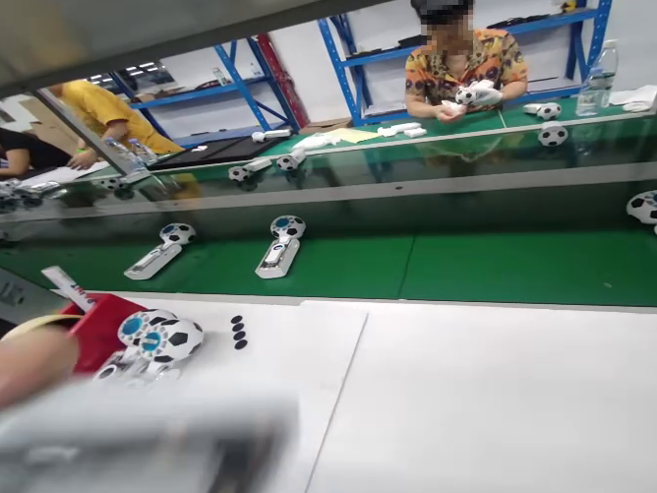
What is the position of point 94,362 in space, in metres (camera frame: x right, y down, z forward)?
(-0.286, 0.192, 0.469)

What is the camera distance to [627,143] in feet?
2.632

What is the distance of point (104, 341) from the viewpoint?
1.581 ft

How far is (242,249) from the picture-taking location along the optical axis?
0.763 meters

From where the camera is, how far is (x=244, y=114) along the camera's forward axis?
3.864 metres

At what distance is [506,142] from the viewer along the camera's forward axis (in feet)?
3.761

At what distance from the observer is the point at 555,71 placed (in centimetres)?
241.7

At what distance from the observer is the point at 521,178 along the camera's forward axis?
1.022 meters

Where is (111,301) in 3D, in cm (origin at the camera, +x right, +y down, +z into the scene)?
(-28.9, 9.7, 50.0)

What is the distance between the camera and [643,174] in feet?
2.421

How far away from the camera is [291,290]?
22.42 inches
